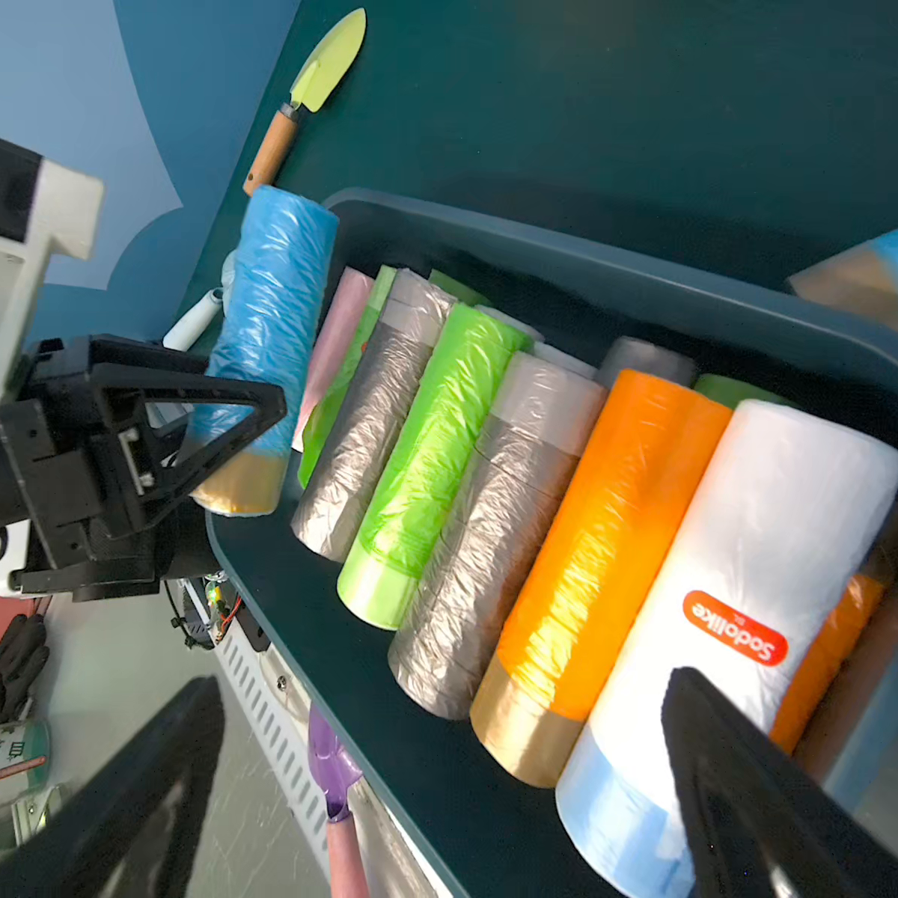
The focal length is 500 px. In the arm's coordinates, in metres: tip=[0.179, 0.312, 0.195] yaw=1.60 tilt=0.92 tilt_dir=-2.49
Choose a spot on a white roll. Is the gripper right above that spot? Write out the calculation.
White roll: at (774, 530)
Where the gripper would land: (616, 648)
Error right in the image ≈ 0.050 m
Error up in the image ≈ 0.037 m
Image right, in the arm's axes = (cos(yaw), sin(yaw)) = (cos(1.60), sin(1.60)) = (-0.029, 1.000)
Image up, in the arm's axes = (-sin(yaw), cos(yaw)) = (-1.000, -0.029)
Move = error right · image right + error up · image up = 0.050 · (-0.029, 1.000) + 0.037 · (-1.000, -0.029) = (-0.038, 0.049) m
Goal = tip + move = (0.179, 0.312) + (-0.038, 0.049) = (0.141, 0.361) m
Length of the move = √((-0.038)² + 0.049²) = 0.062 m
Lined up (within 0.02 m)? 0.062 ≥ 0.02, so no
